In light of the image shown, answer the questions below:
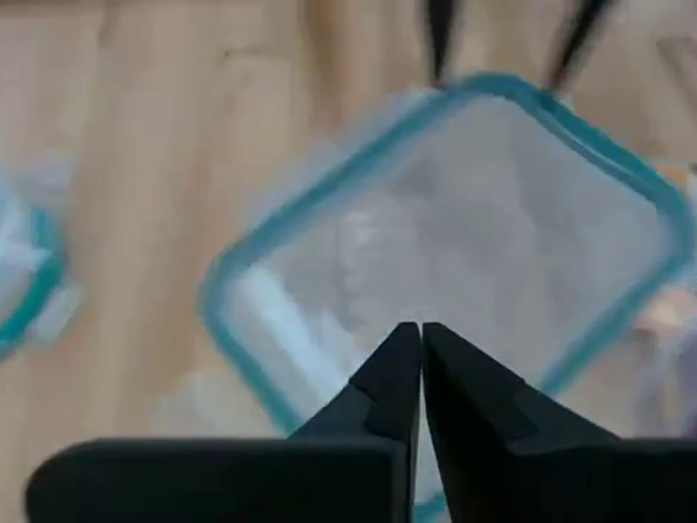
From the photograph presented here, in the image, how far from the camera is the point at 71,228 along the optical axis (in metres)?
0.299

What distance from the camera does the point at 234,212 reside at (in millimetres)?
294

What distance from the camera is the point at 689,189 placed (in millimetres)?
254

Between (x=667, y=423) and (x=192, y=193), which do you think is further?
(x=192, y=193)

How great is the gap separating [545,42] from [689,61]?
3.65 inches

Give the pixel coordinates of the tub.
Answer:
(465, 249)

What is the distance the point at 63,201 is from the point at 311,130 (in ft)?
0.534

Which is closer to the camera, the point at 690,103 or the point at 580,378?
the point at 580,378

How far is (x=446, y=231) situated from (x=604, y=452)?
0.240m

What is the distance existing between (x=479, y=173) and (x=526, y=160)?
31 millimetres

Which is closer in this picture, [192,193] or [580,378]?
[580,378]

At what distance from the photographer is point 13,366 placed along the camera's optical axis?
264 mm

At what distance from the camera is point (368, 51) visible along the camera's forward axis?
13.39 inches

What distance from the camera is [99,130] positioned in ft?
1.082

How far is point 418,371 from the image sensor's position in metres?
0.080

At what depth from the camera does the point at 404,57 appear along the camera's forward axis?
33.2 cm

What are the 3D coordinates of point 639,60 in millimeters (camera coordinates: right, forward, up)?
(193, 297, 133)

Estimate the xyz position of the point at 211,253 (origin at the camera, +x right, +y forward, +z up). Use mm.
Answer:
(-80, 282, 5)
